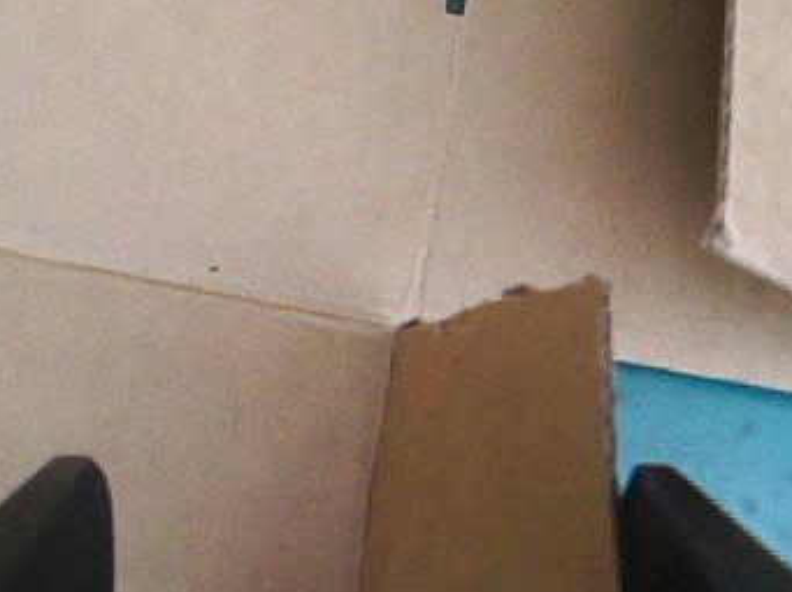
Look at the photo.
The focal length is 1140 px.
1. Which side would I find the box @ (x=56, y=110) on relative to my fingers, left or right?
left
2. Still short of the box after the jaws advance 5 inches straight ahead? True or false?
false
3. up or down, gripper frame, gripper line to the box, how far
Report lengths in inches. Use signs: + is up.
1
